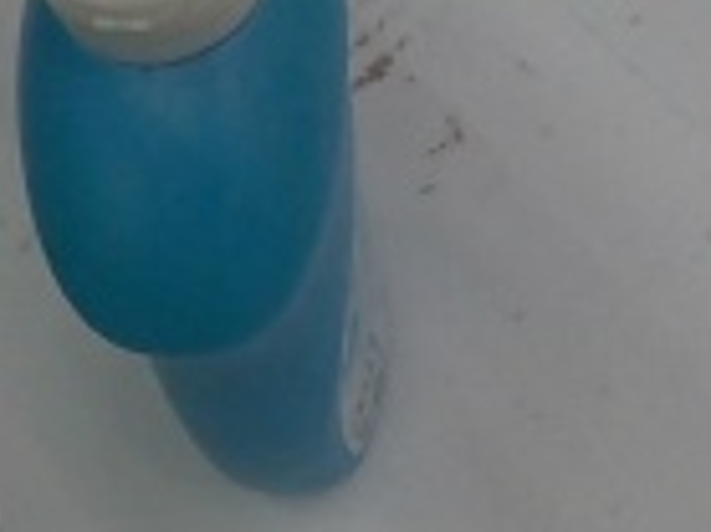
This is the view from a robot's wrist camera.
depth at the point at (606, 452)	0.34 m
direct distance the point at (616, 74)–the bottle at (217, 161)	0.22 m
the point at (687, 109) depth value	0.37 m
